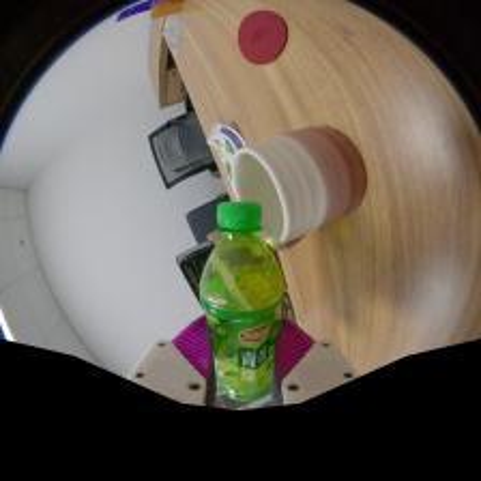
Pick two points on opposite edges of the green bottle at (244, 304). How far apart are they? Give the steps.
Physical size ≈ 4.4 cm
Edge pixels: (202, 304), (280, 304)
Apparent size = 280 − 202 = 78 px
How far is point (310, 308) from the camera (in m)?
0.31
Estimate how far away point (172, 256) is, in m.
1.47
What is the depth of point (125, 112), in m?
1.08
